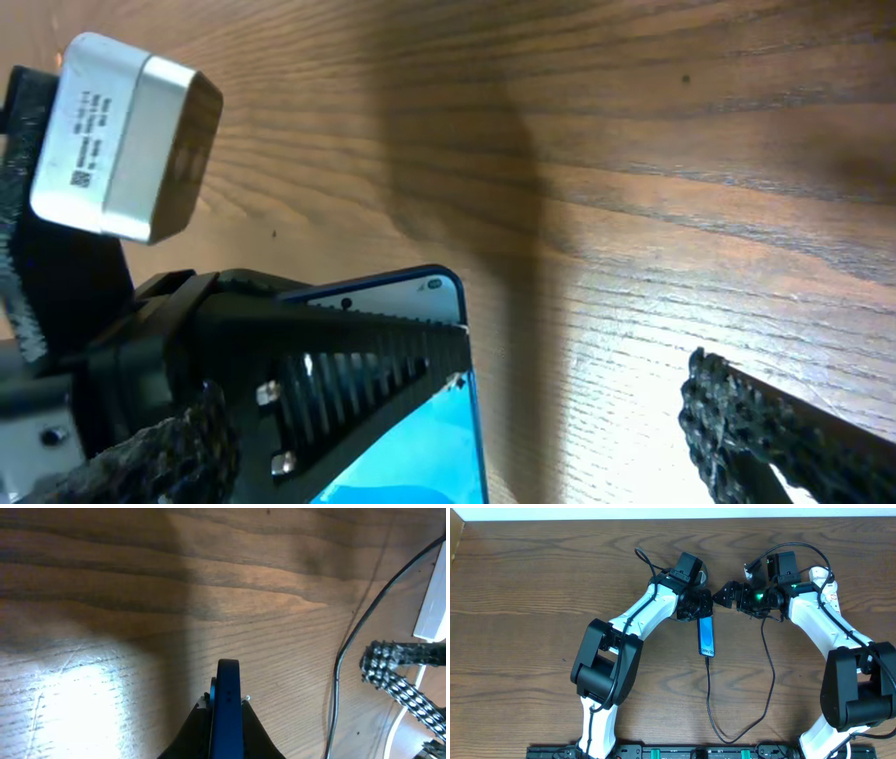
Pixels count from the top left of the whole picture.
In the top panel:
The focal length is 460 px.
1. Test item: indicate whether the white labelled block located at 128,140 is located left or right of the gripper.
That's left.
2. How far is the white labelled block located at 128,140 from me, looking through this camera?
The depth is 101 millimetres.
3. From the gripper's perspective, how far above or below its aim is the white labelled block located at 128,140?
That's 52 millimetres up, gripper frame.
